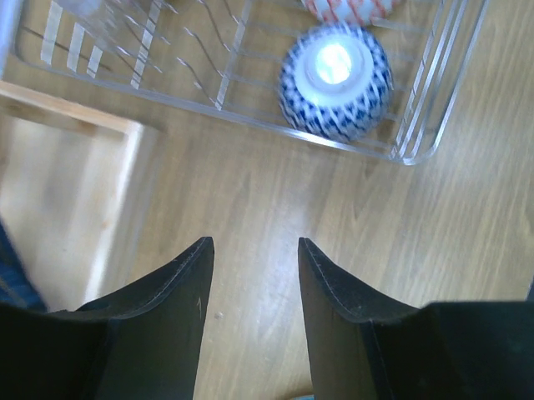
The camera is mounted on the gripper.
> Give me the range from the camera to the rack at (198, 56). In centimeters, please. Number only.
39.2
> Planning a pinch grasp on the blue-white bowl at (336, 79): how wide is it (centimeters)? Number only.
10.5
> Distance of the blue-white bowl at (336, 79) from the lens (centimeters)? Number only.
27.9
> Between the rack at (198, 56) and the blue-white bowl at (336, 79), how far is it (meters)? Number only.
0.195
